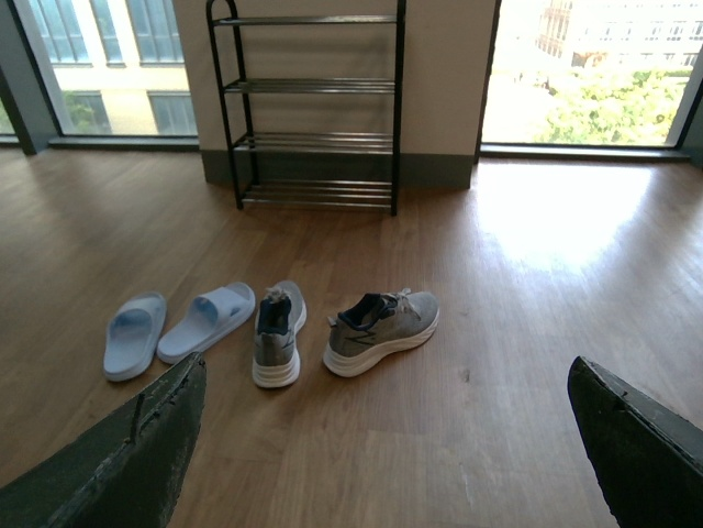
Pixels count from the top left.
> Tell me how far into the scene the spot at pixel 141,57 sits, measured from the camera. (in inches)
72.9 inches
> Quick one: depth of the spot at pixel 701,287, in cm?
100.2 centimetres
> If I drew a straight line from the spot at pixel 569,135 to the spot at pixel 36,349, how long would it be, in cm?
195.3 centimetres
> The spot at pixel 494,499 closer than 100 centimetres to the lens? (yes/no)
yes
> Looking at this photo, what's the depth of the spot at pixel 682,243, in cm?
117.4 centimetres
